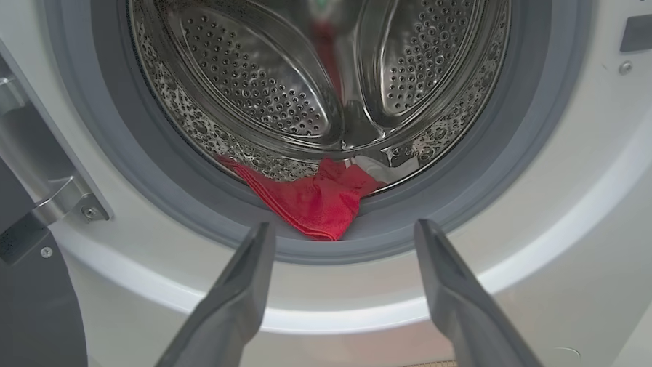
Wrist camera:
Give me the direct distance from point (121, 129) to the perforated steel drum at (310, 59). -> 35.8 centimetres
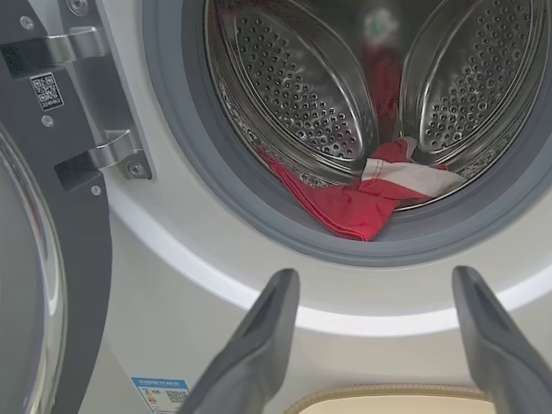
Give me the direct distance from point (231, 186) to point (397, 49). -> 36.9 centimetres
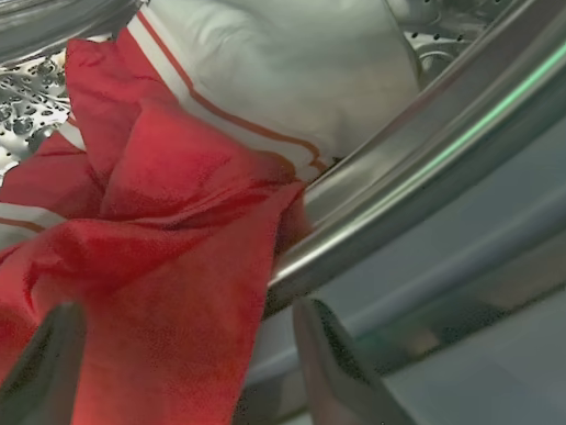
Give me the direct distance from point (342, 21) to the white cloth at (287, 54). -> 3.0 centimetres
